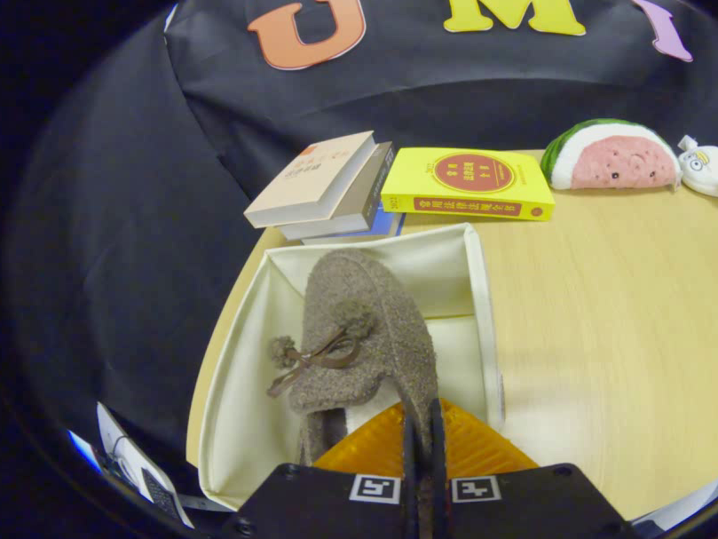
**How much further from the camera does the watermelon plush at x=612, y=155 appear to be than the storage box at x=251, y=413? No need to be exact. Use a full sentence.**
With the storage box at x=251, y=413 set to zero depth, the watermelon plush at x=612, y=155 sits at 106 mm.

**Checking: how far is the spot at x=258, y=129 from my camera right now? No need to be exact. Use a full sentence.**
In camera coordinates, the spot at x=258, y=129 has a depth of 722 mm.

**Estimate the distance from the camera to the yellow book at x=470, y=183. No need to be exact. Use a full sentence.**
The estimated depth of the yellow book at x=470, y=183 from the camera is 401 mm.

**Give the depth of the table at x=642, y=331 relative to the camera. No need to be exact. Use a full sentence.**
The estimated depth of the table at x=642, y=331 from the camera is 195 mm.

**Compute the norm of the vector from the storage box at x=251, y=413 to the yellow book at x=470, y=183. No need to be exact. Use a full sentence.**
The distance of the storage box at x=251, y=413 from the yellow book at x=470, y=183 is about 440 mm.

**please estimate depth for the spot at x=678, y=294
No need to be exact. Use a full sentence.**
The spot at x=678, y=294 sits 192 mm from the camera.

